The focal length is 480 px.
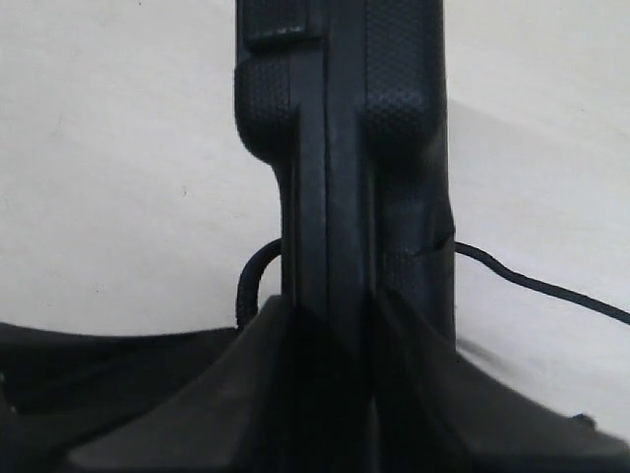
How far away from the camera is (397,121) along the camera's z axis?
118 millimetres

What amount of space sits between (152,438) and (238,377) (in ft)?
0.066

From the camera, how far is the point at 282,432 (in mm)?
96

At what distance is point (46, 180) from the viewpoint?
14.12 inches

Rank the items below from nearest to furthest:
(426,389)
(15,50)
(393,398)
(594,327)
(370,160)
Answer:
1. (426,389)
2. (393,398)
3. (370,160)
4. (594,327)
5. (15,50)

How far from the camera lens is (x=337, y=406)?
0.110 meters

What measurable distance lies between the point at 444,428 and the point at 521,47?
0.316 metres

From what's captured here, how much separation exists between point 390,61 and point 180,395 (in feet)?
0.285

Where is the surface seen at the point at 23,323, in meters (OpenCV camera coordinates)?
(-0.213, 0.077, 0.359)

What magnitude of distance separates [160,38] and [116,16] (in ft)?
0.125

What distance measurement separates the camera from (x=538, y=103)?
0.317 meters

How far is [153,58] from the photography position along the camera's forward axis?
35.1 cm

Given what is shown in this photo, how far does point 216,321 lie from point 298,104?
254 millimetres

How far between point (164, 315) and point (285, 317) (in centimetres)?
26.6

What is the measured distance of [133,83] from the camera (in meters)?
0.352

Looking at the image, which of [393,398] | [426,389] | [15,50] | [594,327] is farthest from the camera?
[15,50]

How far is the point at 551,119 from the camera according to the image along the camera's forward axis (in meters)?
0.315

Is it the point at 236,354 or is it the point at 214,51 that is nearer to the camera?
the point at 236,354

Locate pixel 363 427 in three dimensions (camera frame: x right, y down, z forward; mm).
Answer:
(11, 47, 109)

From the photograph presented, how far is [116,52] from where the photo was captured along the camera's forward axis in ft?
1.164

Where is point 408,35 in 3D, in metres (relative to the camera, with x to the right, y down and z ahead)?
(0.023, -0.044, 0.118)

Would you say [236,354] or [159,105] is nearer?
[236,354]

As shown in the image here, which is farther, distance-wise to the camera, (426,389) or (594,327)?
(594,327)
